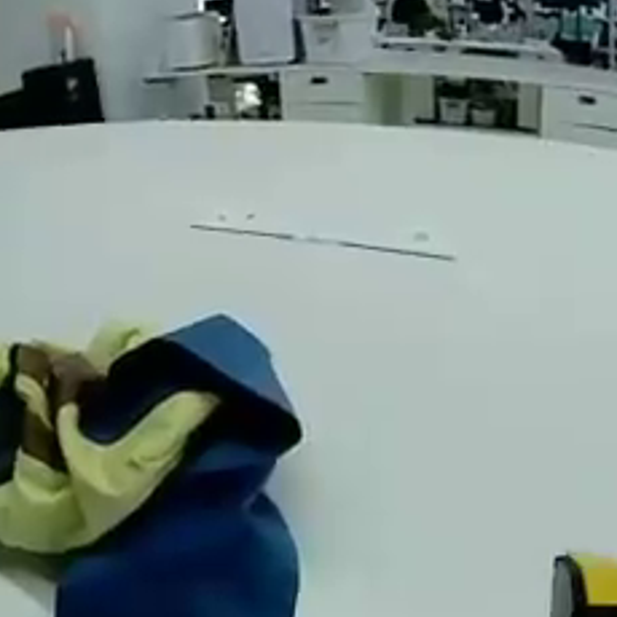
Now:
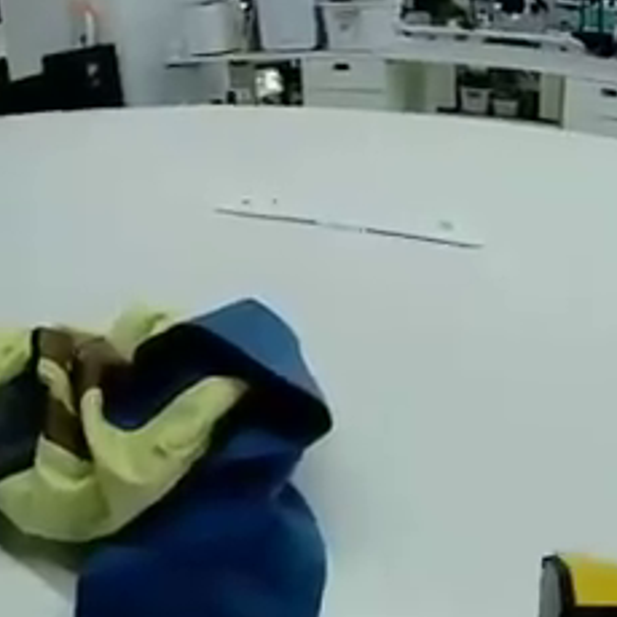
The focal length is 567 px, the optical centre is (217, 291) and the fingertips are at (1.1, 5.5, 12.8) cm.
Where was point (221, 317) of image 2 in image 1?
[192, 332]
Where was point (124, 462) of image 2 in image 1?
[100, 475]
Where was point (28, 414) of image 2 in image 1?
[6, 429]
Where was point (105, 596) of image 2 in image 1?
[84, 606]
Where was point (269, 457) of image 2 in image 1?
[242, 468]
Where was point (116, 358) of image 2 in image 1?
[92, 373]
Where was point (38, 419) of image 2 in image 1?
[16, 434]
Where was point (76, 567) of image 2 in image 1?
[55, 577]
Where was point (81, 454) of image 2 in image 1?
[57, 467]
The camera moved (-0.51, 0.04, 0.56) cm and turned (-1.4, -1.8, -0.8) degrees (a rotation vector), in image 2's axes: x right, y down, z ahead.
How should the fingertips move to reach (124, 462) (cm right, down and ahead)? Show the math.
In image 1: (100, 475)
Lens distortion: small
Corrected for the turn = (100, 475) rotated by (1.4, 1.8, 0.8) degrees = (117, 457)
Shift in x = 117 - 124 = -7 px, too small to triangulate
Estimated depth ≈ 22.6 cm
Right of the camera ≈ -3.9 cm
Down from the camera ≈ 7.1 cm
From the fingertips = (right, down, depth) - fingertips = (-3.9, 7.1, 22.6) - (1.1, 5.5, 12.8) = (-5.0, 1.6, 9.8) cm
Between the fingers? no
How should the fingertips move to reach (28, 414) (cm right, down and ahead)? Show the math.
In image 1: (6, 429)
Lens distortion: too large to triangulate
Estimated depth ≈ 27.3 cm
Right of the camera ≈ -9.7 cm
Down from the camera ≈ 6.3 cm
From the fingertips = (right, down, depth) - fingertips = (-9.7, 6.3, 27.3) - (1.1, 5.5, 12.8) = (-10.8, 0.8, 14.5) cm
Between the fingers? no
